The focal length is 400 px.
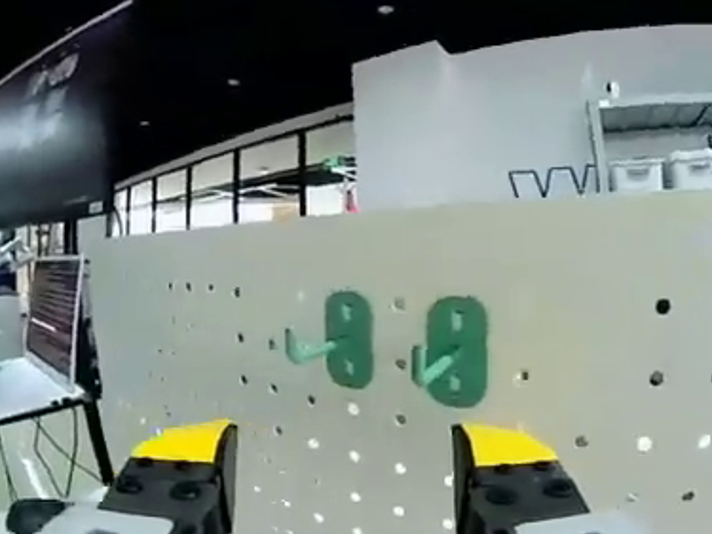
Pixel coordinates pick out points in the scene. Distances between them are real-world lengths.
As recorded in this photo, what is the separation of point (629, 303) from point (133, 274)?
0.34 meters

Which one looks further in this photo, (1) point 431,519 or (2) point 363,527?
(2) point 363,527

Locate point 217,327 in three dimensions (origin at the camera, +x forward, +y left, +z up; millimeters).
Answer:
(234, 84, -38)

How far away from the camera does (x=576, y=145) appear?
86.11 inches

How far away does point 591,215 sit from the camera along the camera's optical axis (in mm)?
122

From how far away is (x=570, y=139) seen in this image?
86.68 inches

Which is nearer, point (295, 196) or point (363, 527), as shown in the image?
point (363, 527)

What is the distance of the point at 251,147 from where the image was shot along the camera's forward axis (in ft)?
13.78

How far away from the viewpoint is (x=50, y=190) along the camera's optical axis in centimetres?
50.8

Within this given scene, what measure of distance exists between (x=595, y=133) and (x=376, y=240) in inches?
78.47

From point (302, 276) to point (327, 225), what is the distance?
0.094 feet

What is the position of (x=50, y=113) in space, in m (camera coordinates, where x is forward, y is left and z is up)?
(0.511, 0.531, 0.259)

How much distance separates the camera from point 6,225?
562mm

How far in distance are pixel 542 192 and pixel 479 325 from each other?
2.51 metres

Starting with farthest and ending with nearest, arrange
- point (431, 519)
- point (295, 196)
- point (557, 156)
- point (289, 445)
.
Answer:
point (295, 196) → point (557, 156) → point (289, 445) → point (431, 519)

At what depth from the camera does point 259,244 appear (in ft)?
0.69

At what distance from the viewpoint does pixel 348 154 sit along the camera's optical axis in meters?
3.55

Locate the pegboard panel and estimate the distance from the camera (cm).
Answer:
(619, 419), 11.6 cm
